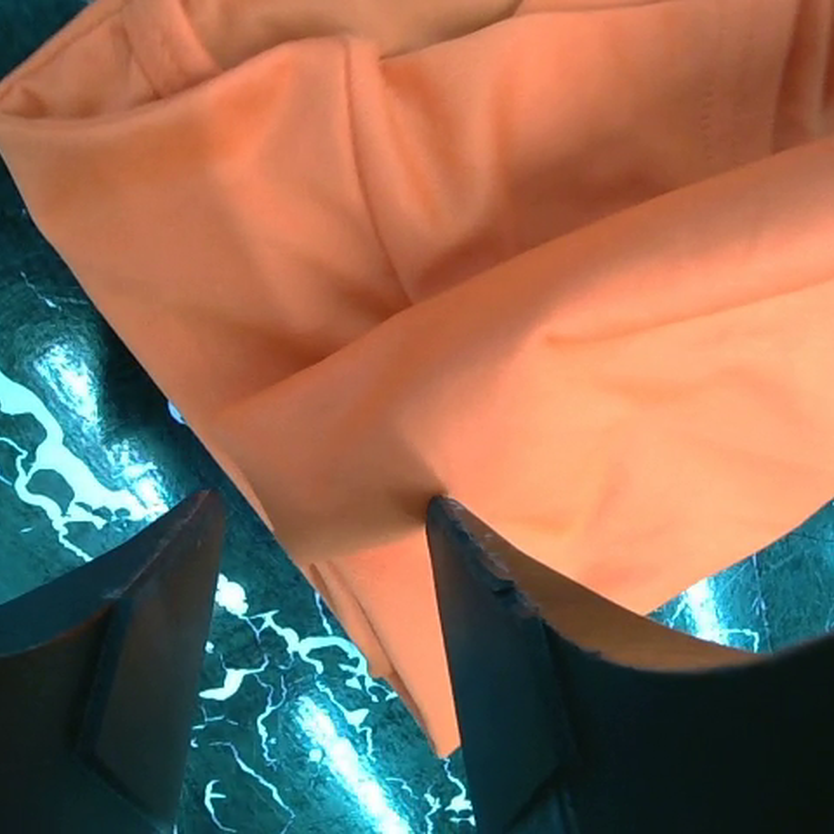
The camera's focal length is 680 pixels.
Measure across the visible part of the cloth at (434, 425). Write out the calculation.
Real size ~ 19.5 cm
Opposite edges: (434, 42), (434, 749)
Size in the image = 749 - 42 = 707 px
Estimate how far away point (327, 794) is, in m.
0.25
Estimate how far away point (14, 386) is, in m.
0.17
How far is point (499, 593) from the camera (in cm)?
9.1
